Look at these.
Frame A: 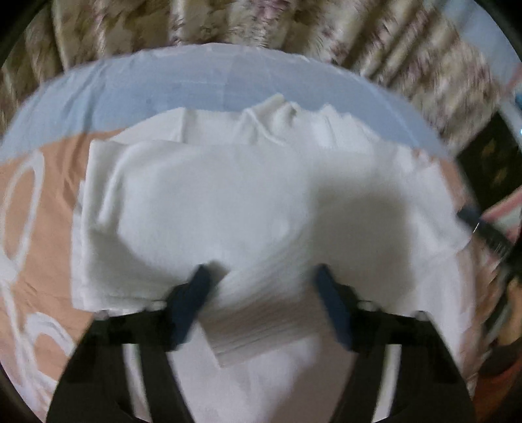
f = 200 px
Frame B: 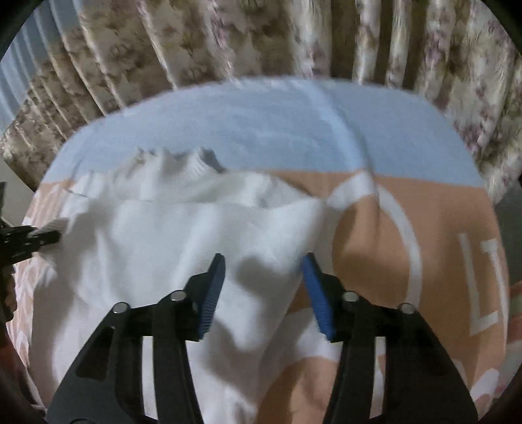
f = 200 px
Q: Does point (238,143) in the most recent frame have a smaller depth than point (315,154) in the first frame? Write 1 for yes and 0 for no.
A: 0
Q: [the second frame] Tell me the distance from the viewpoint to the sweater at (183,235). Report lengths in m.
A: 0.154
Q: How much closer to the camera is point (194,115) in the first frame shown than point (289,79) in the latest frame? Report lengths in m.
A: 0.135
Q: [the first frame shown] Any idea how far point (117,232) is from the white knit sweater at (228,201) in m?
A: 0.089
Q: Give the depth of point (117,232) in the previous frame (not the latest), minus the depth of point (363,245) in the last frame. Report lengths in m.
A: -0.030
